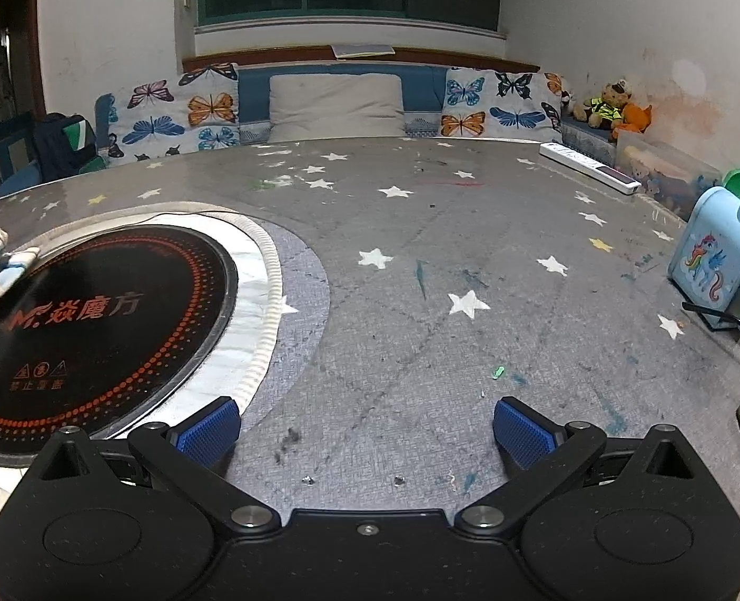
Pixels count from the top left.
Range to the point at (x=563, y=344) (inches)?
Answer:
7.6 inches.
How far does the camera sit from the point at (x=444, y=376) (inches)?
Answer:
6.9 inches.
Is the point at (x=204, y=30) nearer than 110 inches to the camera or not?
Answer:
Yep.
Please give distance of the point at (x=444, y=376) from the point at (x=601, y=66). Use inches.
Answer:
84.1 inches.
